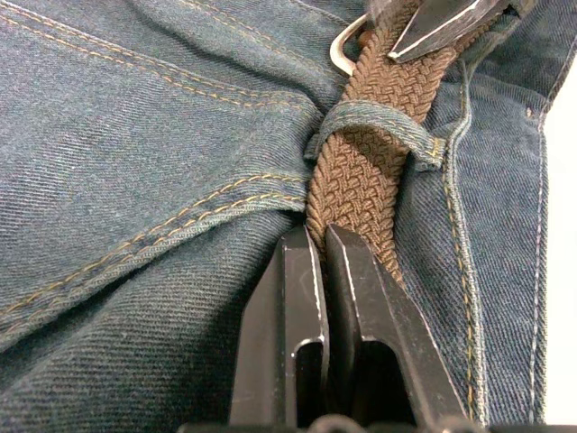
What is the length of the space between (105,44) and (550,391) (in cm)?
16.7

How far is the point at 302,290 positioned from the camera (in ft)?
0.22

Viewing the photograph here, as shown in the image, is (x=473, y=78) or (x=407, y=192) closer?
(x=407, y=192)

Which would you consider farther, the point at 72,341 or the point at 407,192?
the point at 407,192

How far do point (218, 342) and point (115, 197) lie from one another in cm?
4.8

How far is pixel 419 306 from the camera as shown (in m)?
0.09

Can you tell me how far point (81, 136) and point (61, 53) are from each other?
0.04 metres

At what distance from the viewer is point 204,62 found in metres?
0.13

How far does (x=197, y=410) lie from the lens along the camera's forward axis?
7.2 centimetres

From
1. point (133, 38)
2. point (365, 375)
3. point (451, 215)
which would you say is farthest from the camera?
point (133, 38)

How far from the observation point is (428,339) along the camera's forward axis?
0.06 meters

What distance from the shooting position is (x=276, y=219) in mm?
94

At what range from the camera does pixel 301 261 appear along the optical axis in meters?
0.07

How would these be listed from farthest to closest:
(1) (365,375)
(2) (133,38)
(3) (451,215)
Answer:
(2) (133,38)
(3) (451,215)
(1) (365,375)

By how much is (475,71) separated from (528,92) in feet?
0.08

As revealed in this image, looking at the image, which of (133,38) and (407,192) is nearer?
(407,192)

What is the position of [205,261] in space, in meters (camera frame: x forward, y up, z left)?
(0.083, -0.011, 0.019)

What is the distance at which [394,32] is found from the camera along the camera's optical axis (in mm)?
119

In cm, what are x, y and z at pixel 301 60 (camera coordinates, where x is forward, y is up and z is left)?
(13.2, 5.8, -0.5)

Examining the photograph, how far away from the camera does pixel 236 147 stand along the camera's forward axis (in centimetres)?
10.7

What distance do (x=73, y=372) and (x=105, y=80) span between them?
0.295ft

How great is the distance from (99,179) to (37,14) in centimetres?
7.1

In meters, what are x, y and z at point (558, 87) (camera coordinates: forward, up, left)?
(0.146, 0.054, -0.114)
